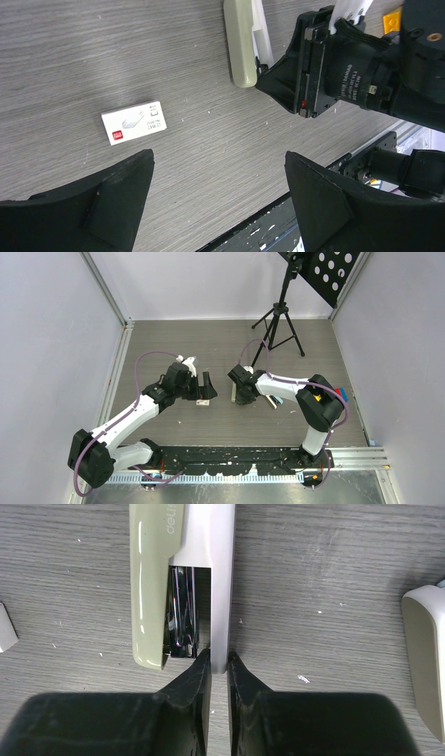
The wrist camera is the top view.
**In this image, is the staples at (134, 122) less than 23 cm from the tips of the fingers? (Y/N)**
Y

